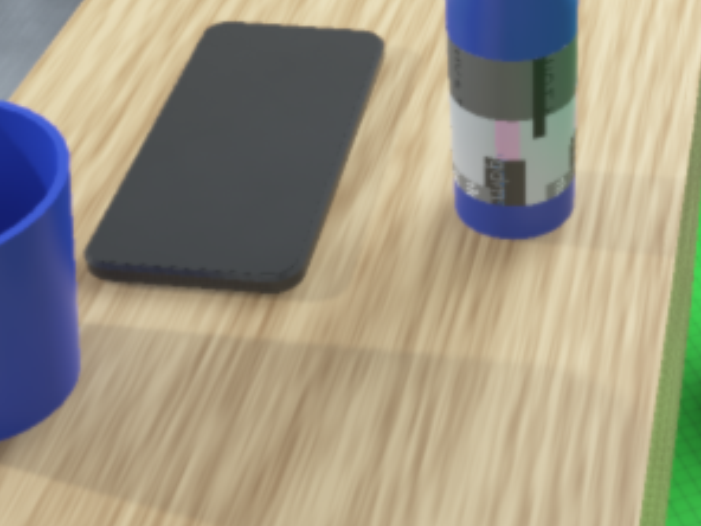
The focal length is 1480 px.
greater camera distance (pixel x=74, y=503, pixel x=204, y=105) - Pixel x=204, y=105.
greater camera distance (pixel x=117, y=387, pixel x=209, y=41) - Pixel x=209, y=41.
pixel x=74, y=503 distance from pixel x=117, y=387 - 4.6cm.
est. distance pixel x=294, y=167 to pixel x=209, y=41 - 9.4cm.
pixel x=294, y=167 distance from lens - 54.0cm.
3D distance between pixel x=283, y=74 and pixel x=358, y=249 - 10.3cm.
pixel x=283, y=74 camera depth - 58.6cm.
